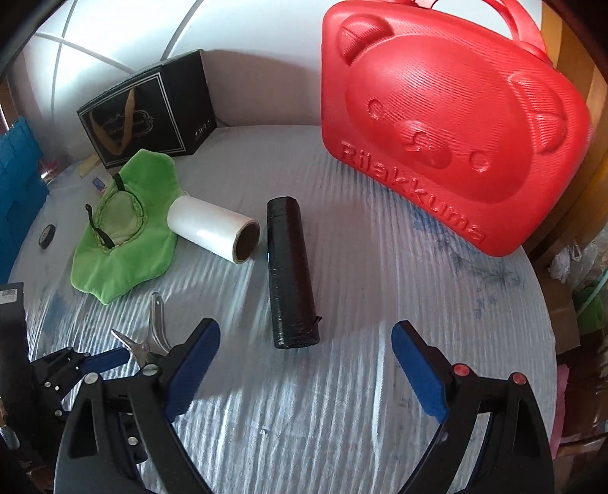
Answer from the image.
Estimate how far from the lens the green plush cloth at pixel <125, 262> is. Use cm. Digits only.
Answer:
21.2
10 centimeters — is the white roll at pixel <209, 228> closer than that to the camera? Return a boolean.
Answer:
False
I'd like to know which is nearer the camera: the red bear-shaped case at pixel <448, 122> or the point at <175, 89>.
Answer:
red bear-shaped case at pixel <448, 122>
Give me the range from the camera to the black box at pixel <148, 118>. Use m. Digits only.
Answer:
0.274
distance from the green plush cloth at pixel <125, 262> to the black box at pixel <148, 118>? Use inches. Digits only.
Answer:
9.9
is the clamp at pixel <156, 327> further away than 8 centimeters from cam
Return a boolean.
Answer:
True
